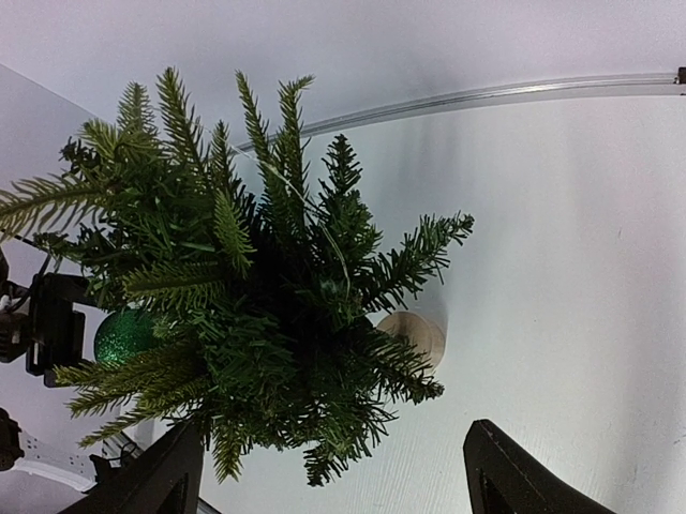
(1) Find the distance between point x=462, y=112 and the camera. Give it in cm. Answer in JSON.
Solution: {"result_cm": 49.1}
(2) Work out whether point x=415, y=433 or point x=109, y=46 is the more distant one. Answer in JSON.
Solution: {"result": "point x=109, y=46"}
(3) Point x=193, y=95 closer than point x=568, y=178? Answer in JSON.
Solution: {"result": false}
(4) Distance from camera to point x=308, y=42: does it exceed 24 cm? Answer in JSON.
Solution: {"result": true}
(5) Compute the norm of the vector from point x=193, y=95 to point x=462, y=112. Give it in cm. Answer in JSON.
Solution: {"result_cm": 50.7}
